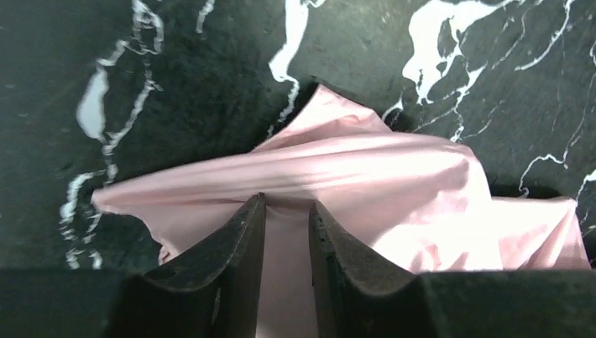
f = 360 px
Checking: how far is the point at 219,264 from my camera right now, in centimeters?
8.0
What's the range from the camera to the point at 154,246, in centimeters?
16.6
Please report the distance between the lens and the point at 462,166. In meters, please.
0.142
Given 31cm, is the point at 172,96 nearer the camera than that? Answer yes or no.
yes
